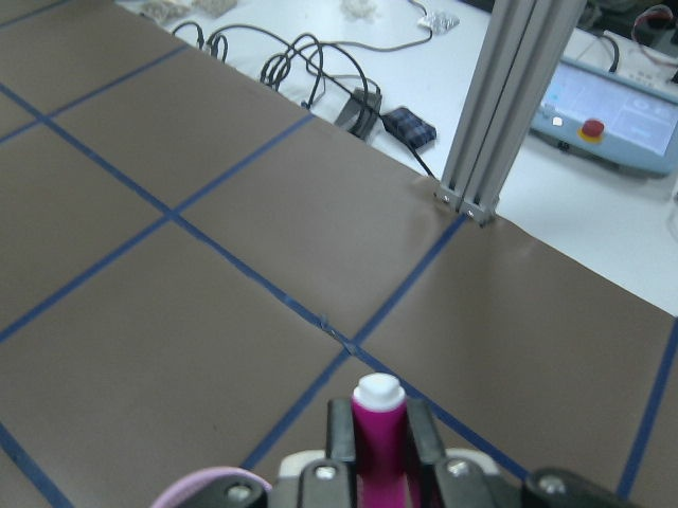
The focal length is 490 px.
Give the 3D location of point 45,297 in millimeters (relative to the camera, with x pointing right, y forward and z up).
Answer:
(-280, 465, -42)

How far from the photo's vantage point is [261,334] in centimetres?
45.6

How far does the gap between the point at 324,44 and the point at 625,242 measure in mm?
568

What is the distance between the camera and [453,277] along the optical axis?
509 mm

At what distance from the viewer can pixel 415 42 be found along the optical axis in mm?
918

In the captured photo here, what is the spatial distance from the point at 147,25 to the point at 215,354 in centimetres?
57.7

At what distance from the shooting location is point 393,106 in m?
0.80

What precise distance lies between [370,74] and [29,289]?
0.62 meters

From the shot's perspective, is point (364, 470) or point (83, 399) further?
point (83, 399)

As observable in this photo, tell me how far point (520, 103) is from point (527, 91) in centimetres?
1.3

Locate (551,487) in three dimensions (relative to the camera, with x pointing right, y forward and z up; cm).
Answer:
(4.4, 10.3, -4.9)

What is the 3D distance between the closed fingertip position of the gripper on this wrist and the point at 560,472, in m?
0.07

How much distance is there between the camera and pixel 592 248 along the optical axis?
2.096 ft

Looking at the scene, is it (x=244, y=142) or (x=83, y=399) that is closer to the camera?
(x=83, y=399)

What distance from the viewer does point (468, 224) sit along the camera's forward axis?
554 millimetres

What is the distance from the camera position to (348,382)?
43.3 centimetres

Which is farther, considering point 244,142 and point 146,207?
point 244,142

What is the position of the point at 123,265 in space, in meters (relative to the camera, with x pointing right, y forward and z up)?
(-0.218, 0.493, -0.011)

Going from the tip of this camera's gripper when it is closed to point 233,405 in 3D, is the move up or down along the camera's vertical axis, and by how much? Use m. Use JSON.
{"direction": "down", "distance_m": 0.070}

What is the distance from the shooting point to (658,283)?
61.2 cm

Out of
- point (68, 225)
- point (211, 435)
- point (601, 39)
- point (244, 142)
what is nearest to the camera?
point (211, 435)

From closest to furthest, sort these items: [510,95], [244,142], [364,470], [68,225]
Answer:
[364,470], [510,95], [68,225], [244,142]

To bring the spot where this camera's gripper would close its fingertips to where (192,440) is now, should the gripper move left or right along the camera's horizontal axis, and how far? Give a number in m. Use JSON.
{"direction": "left", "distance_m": 0.131}

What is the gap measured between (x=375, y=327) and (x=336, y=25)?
0.69 metres

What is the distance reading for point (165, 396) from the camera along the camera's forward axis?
1.364ft

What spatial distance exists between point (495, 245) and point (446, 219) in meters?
0.06

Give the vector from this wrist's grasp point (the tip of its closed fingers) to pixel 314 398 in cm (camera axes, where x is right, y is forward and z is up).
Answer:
(-3.5, 26.2, -6.6)
